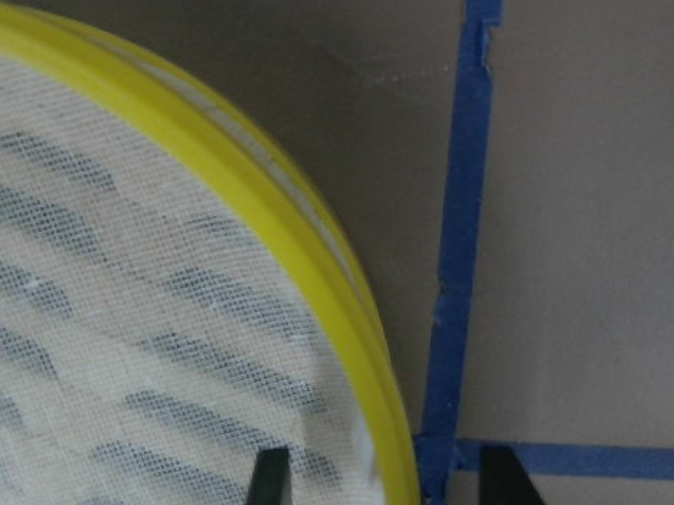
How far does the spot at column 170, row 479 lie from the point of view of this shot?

~16.3 centimetres

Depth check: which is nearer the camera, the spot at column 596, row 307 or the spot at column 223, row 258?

The spot at column 223, row 258

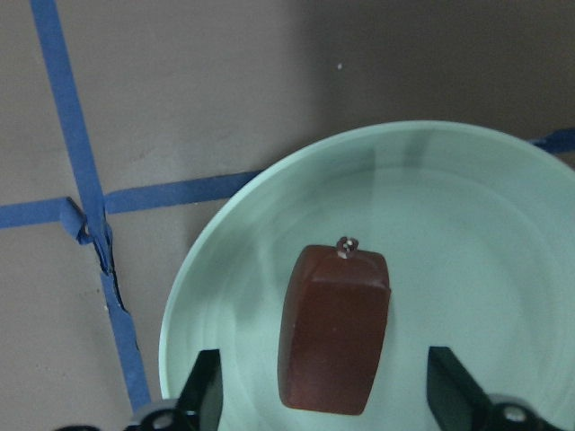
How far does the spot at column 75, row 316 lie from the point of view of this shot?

~19.1 centimetres

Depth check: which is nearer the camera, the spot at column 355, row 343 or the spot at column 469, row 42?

The spot at column 355, row 343

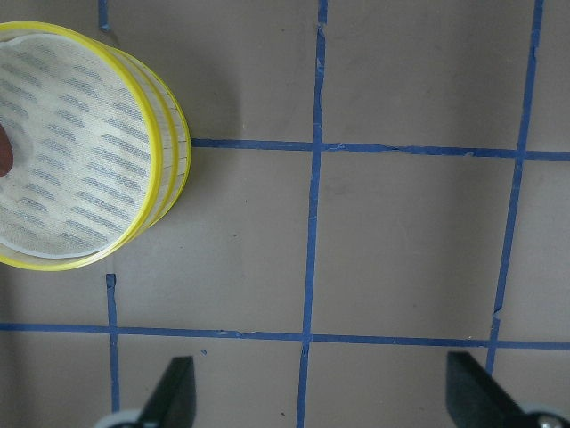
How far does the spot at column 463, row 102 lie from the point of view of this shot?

~47.1 centimetres

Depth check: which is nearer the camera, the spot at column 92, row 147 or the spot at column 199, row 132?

The spot at column 92, row 147

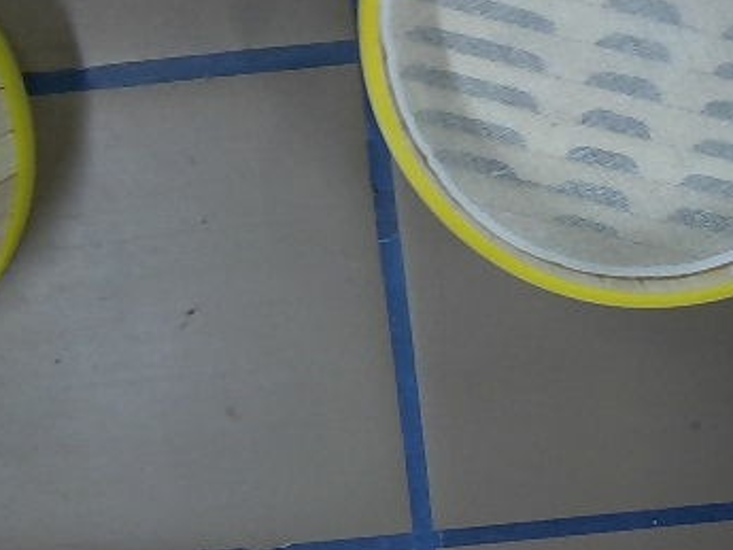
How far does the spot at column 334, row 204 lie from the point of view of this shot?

~44.1 centimetres

